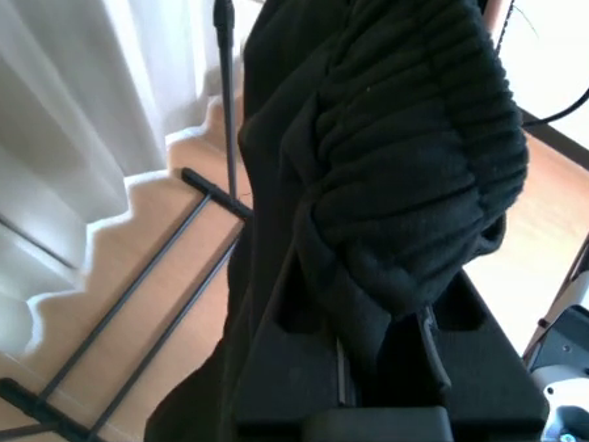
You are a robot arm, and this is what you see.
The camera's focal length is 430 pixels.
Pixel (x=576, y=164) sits one hundred sixty-four centimetres from the camera.
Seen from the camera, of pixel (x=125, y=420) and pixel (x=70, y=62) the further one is pixel (x=125, y=420).
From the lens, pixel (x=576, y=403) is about forty-three centimetres away.
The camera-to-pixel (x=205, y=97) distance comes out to one hundred forty-five centimetres.
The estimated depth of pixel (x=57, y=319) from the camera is one hundred twenty-eight centimetres.
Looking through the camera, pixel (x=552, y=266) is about one hundred forty-six centimetres away.
